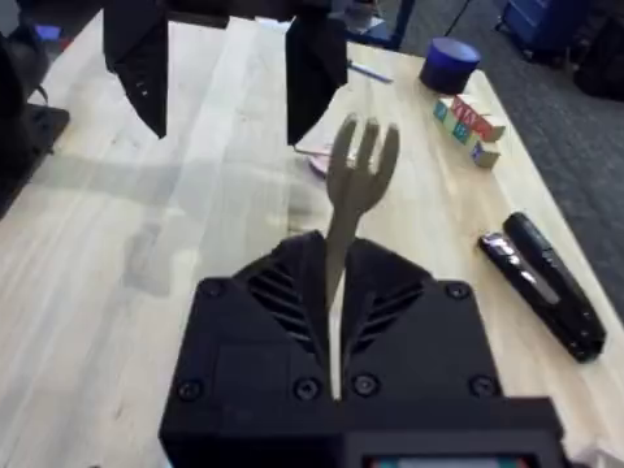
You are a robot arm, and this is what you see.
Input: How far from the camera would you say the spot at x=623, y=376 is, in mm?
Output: 498 mm
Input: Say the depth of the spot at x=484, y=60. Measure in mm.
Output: 3480 mm
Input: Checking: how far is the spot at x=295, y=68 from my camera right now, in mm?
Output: 373 mm
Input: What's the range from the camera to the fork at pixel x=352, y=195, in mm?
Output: 191 mm
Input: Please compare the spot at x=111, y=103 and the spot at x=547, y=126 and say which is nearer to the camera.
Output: the spot at x=111, y=103
